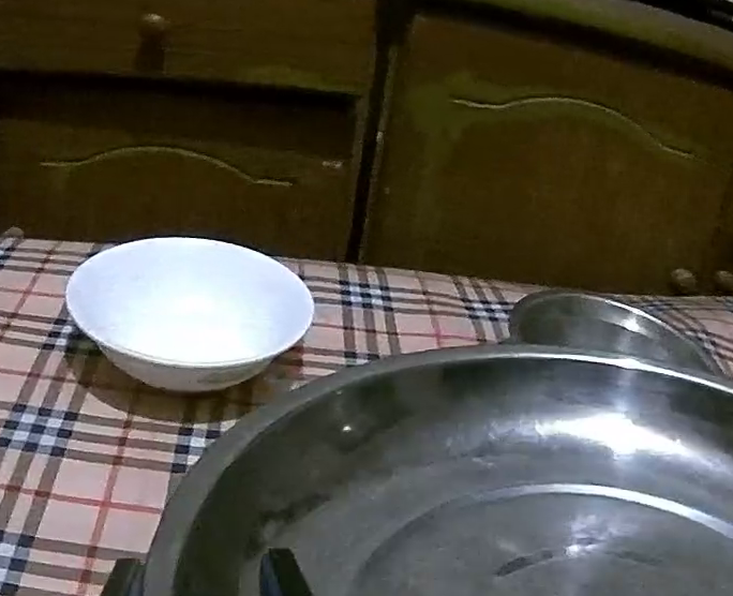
Camera-to-point at <59, 451> range in cm? Digits only. -> 41.4
what is distance of the point at <523, 567> to the camera
Give it in cm. Digits only. -> 21.3
Measure how far the point at <281, 225> and the point at <523, 567> are from each other. Give it in cm. Digits only. -> 62.7
Depth estimate for the point at <281, 225>, please. Give it in cm. Digits only. -> 80.8
